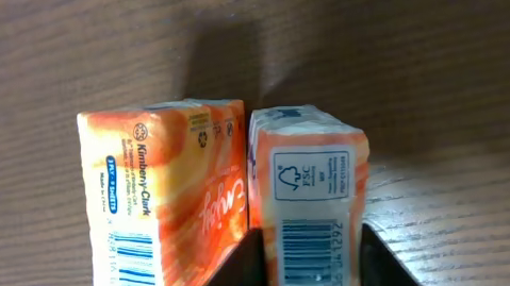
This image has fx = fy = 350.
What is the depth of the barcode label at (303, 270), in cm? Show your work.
Real span: about 1.5 cm
Edge pixels: (279, 270), (347, 270)
Span in the image = 347 - 279 = 68 px
Depth = focal length * real span / span in the image = 350 * 1.5 / 68 = 7.7 cm
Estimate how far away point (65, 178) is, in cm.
14.8
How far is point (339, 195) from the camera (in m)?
0.072
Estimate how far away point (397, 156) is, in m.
0.125
